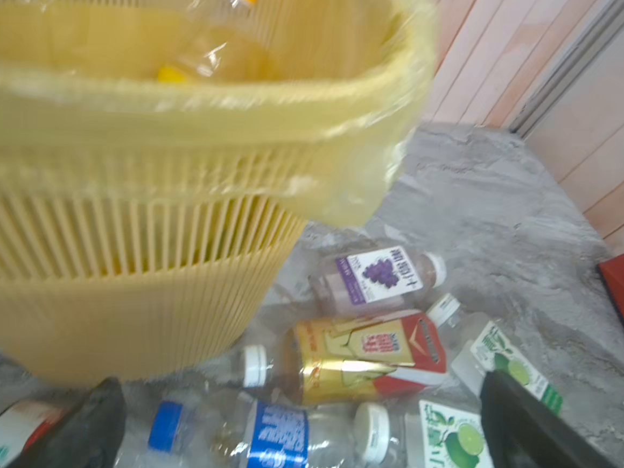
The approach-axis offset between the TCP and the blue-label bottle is 9 cm.
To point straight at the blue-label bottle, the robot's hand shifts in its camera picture down.
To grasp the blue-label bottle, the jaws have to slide left.
